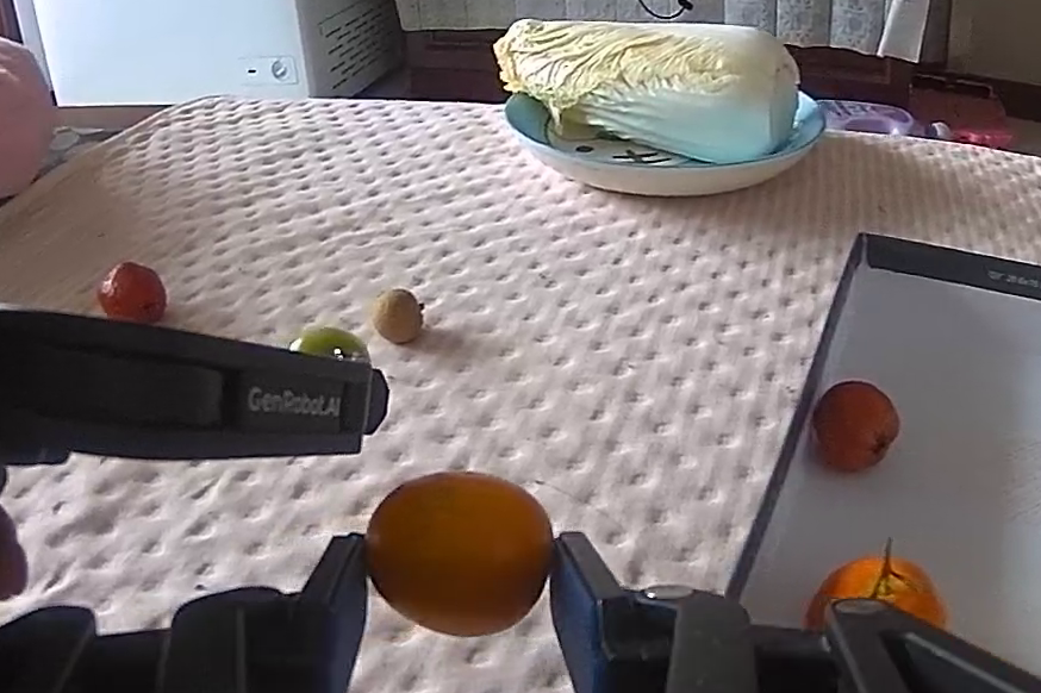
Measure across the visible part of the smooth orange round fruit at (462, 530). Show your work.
Physical size ≈ 2.4 cm
Opposite edges: (438, 630), (477, 473)
Size in the image = √((477 − 438)² + (630 − 473)²) = 162 px
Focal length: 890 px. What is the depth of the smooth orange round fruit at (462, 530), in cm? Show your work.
Distance = focal length × physical size / size in the image = 890 × 2.4 / 162 = 13.2 cm
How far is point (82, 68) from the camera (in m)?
2.07
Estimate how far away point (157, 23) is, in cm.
192.5
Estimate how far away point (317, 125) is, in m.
0.64
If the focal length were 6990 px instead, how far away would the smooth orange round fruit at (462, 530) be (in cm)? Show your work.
Distance = focal length × physical size / size in the image = 6990 × 2.4 / 162 = 103.6 cm
